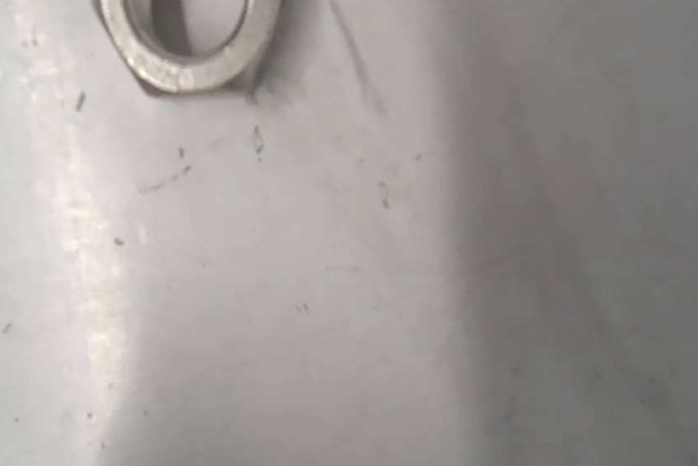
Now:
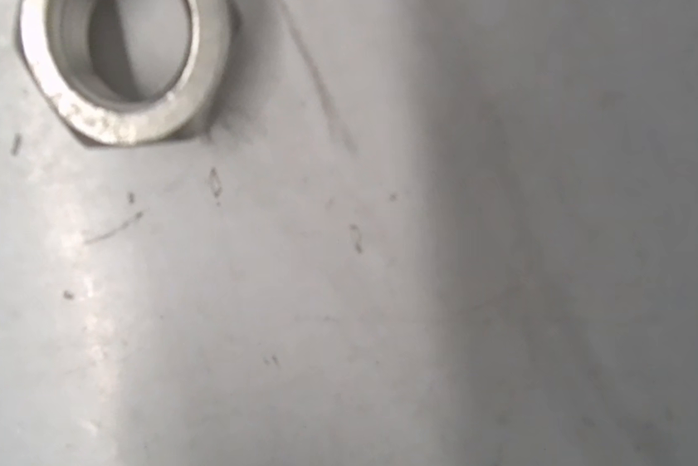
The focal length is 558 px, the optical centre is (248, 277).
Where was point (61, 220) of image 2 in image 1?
[116, 171]
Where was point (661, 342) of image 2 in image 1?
[664, 300]
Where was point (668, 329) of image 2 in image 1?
[671, 287]
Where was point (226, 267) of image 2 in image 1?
[265, 219]
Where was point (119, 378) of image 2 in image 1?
[162, 321]
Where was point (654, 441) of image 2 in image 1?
[658, 396]
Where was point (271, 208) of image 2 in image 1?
[307, 165]
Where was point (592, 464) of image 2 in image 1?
[600, 417]
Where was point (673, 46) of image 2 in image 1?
[673, 24]
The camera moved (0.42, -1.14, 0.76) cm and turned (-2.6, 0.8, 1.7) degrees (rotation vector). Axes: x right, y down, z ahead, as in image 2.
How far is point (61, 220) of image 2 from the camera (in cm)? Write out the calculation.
In image 1: (116, 171)
Lens distortion: small, but non-square pixels can throw off triangulation
Depth by eye ≈ 8.0 cm
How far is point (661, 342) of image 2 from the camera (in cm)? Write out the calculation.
In image 1: (664, 300)
Lens distortion: small
With the camera's turn undone = (664, 300) rotated by (2.6, -0.8, -1.7) degrees = (652, 262)
Disparity in y = 262 − 342 = -80 px
Pixels from centre = 262 − 277 = -15 px
Depth = (focal length × move down − pixels from centre × move ahead) / disparity = (558 × (-1.14) − (-15) × 0.76) / (-80) = (-636.12 − (-11.4)) / (-80) = -624.72 / (-80) = 7.8 cm
